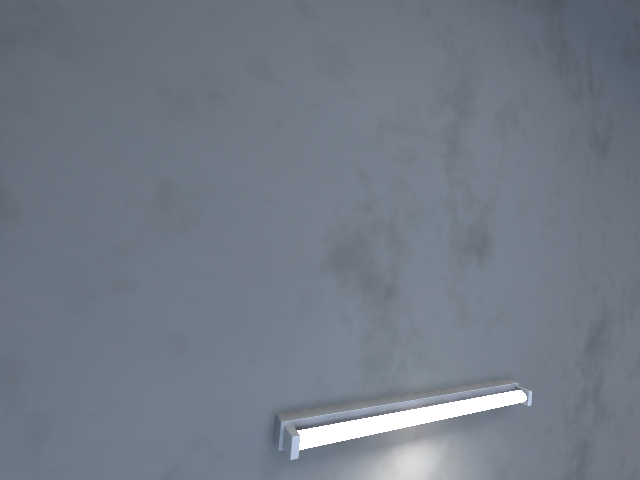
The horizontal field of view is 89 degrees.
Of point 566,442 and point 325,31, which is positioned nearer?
point 325,31

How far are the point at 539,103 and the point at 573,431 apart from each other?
37.74 inches

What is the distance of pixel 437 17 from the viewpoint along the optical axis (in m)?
0.695

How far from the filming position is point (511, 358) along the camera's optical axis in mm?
822

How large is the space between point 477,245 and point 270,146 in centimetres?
53.4

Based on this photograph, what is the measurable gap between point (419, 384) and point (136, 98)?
2.344 feet

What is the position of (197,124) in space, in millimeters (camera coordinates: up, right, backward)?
(169, -179, -472)

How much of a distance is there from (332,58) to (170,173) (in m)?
0.349

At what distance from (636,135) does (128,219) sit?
1597mm

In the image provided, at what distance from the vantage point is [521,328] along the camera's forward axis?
2.759ft

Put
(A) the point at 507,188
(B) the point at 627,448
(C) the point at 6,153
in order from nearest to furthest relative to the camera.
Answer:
1. (C) the point at 6,153
2. (A) the point at 507,188
3. (B) the point at 627,448

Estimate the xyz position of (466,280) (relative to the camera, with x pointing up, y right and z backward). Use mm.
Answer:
(-93, 337, -742)

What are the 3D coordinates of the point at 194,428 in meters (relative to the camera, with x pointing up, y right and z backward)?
(-0.276, -0.184, -0.473)

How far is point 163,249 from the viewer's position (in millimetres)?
453

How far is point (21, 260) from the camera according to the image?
0.383 m

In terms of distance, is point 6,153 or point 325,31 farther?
point 325,31

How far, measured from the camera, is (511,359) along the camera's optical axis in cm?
82.2

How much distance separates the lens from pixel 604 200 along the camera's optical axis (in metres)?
1.044

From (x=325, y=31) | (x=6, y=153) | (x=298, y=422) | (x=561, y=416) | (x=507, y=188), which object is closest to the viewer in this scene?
(x=6, y=153)

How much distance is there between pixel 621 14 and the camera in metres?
1.092

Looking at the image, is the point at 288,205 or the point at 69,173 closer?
the point at 69,173

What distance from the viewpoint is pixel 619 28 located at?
1.086 m

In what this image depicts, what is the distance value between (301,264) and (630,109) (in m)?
1.351
